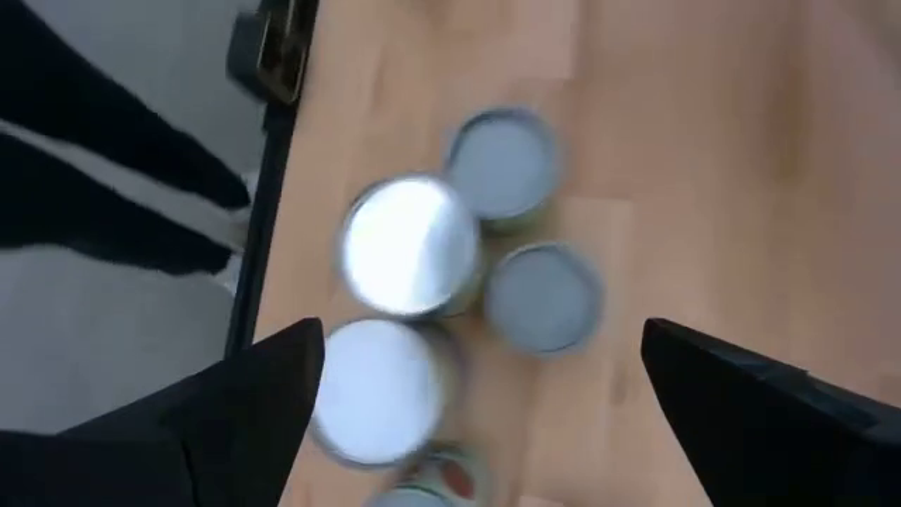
**If y counts upward from the bottom of the image, does max(y of the bright silver-topped can at (x=410, y=242), y of the white-topped can at (x=373, y=369)) equal the y of the bright silver-topped can at (x=410, y=242)?
A: no
B: yes**
B

**If the photo were a map with north at the top, would the white-topped can at (x=373, y=369) be north of the bright silver-topped can at (x=410, y=242)?
A: yes
B: no**
B

**Suppose the white-topped can at (x=373, y=369) was the goal and the gripper had been traveling to the right as the camera sees it. Has it stopped short or overshot?
A: overshot
B: stopped short**
A

